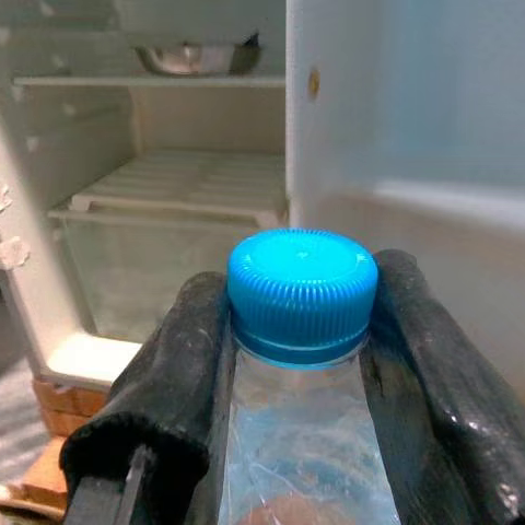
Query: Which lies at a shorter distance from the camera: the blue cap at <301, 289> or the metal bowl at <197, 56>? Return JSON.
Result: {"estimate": "blue cap"}
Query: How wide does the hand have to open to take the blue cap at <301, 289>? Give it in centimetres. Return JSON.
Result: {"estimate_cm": 2.7}
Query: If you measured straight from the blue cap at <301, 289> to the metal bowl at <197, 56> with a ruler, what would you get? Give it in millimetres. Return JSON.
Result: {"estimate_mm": 458}
